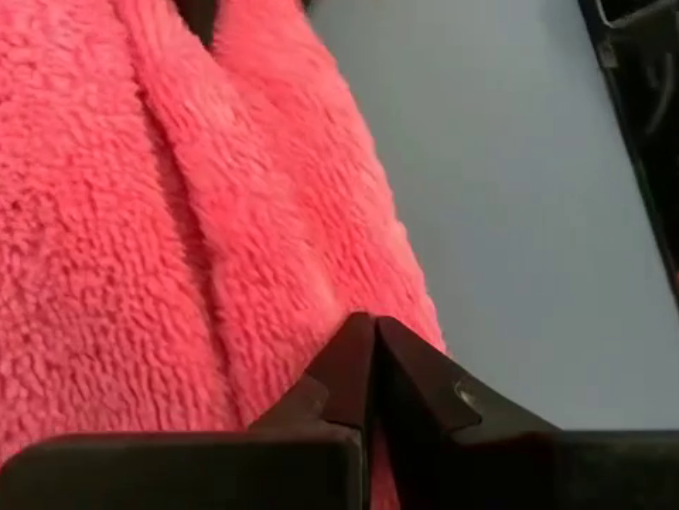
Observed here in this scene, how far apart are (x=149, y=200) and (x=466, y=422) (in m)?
0.086

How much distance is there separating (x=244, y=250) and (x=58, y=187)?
0.142 ft

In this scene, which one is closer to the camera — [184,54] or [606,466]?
[606,466]

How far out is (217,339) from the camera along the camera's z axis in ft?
0.348

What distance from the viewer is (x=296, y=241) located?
0.110 metres

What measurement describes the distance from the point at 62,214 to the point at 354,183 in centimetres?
6.8

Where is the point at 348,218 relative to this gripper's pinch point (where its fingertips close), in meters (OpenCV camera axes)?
(-0.006, -0.029, 0.005)

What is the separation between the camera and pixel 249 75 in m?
0.123

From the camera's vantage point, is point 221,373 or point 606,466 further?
point 221,373

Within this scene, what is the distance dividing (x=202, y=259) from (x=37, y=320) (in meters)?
0.037

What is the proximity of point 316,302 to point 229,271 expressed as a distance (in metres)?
0.021

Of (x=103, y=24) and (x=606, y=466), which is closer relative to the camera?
(x=606, y=466)

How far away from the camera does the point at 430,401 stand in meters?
0.066

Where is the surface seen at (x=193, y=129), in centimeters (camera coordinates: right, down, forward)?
(-3.5, -3.0, 11.0)

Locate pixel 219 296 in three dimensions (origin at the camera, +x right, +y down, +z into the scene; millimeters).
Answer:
(-28, 10, 105)

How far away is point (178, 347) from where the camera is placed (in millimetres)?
101

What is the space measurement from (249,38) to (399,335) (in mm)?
91

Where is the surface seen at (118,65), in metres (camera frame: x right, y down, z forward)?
(-0.056, -0.047, 0.113)

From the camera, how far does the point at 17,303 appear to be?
0.310ft

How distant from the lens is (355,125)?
0.122 metres

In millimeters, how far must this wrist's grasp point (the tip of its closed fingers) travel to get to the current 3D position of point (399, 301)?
11

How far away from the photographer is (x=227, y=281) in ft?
0.342

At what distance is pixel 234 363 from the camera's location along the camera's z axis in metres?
0.102
